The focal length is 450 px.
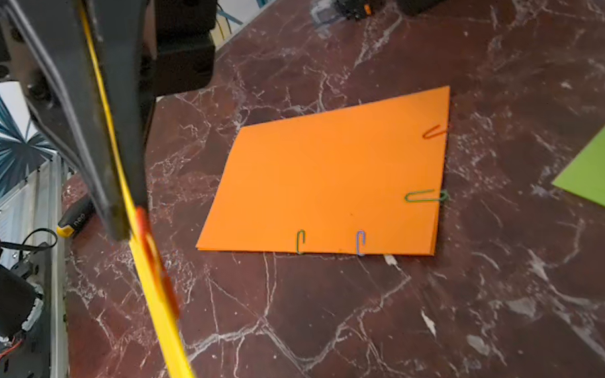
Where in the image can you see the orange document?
(329,184)

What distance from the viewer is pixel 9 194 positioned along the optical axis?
27.29 inches

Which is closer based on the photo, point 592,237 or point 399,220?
point 592,237

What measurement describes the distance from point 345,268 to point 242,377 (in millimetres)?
108

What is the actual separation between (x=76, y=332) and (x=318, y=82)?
35.9 centimetres

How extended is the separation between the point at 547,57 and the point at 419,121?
9.5 centimetres

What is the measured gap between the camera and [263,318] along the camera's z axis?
35.8cm

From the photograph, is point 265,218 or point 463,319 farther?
point 265,218

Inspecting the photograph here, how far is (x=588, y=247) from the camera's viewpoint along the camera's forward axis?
1.006 ft

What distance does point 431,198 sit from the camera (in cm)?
35.7

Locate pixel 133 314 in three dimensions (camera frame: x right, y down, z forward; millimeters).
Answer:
(-166, 116, 414)

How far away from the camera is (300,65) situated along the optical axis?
20.89 inches

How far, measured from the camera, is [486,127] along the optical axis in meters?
0.379

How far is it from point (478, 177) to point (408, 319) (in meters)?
0.109

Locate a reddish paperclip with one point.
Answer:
(157, 258)

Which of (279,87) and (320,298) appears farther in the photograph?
(279,87)

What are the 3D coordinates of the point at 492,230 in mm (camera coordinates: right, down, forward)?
(115, 24, 332)

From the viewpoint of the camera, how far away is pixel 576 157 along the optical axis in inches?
13.36

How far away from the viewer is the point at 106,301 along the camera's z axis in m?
0.442
